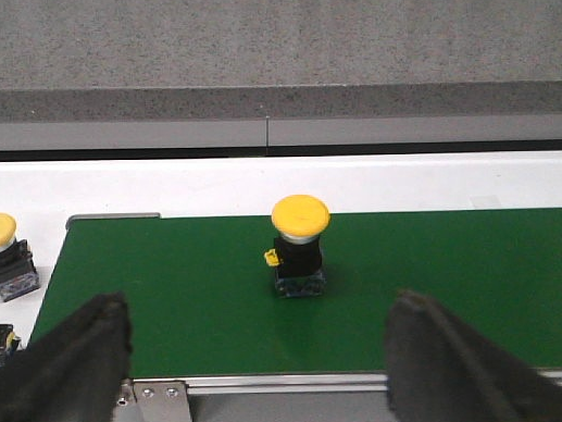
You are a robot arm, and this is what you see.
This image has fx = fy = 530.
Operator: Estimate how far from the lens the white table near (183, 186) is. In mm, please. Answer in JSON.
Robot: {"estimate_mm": 582}
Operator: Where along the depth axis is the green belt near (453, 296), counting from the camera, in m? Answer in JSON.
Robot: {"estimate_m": 0.393}
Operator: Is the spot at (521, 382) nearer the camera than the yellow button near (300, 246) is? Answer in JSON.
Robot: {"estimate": true}
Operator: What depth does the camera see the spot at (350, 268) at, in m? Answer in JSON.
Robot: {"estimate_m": 0.412}
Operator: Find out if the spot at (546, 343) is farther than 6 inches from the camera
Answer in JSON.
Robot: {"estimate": true}
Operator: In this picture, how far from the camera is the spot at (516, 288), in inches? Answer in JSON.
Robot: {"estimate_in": 15.7}
